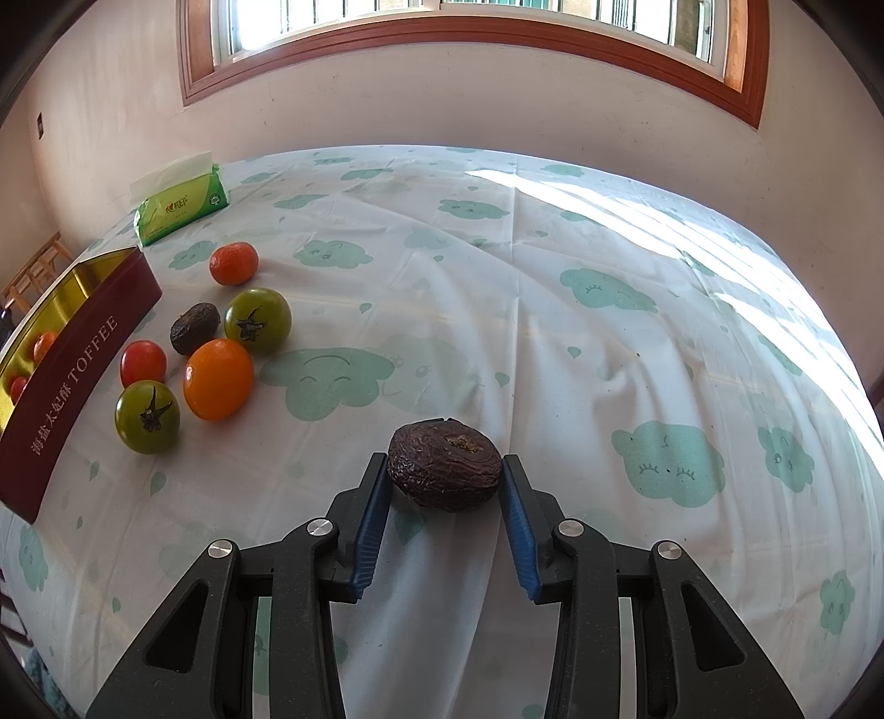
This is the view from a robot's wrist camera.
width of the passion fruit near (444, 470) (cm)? around 3.8 cm
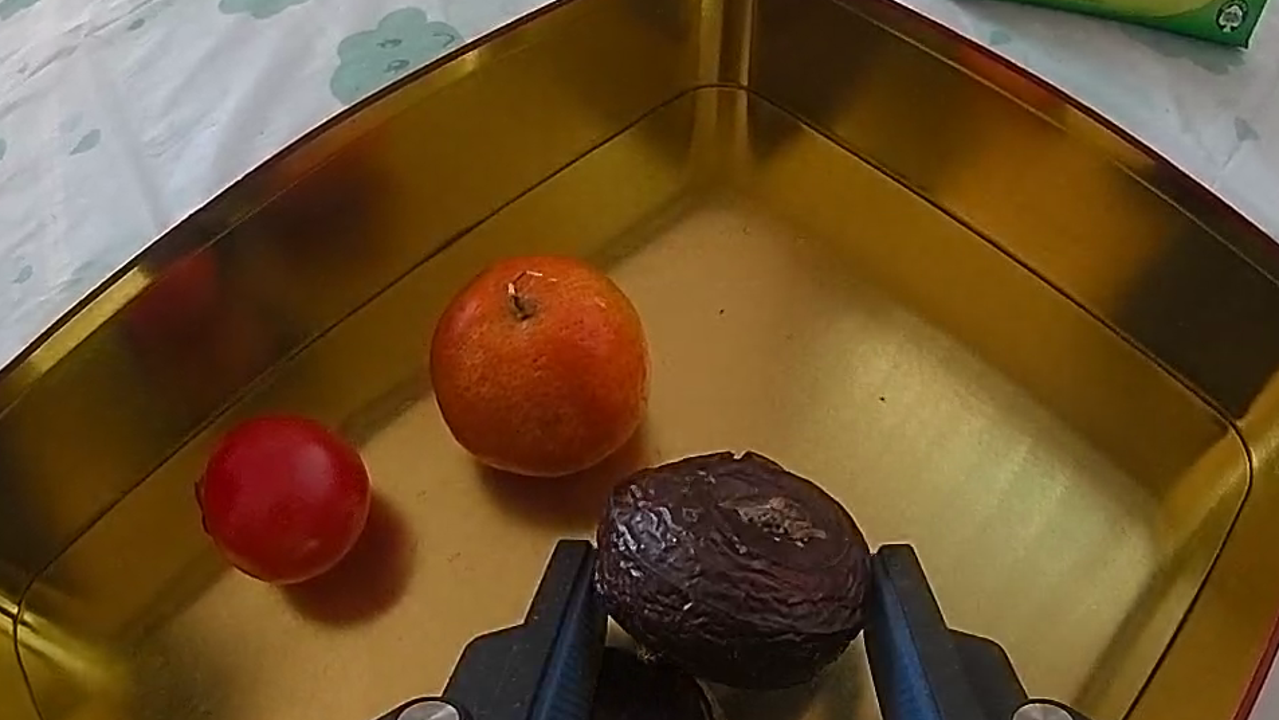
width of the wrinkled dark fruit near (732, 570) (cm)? around 3.8 cm
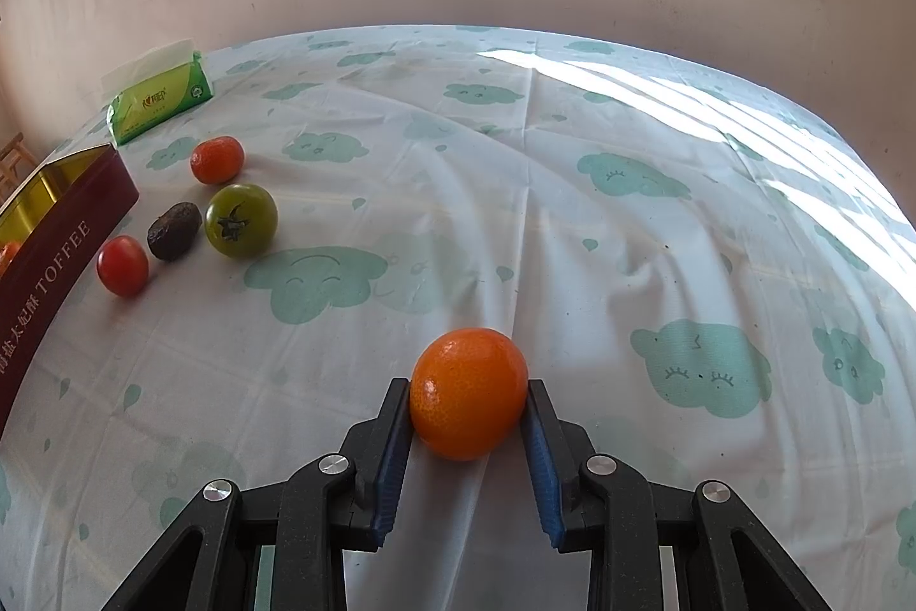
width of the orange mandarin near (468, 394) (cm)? around 3.2 cm
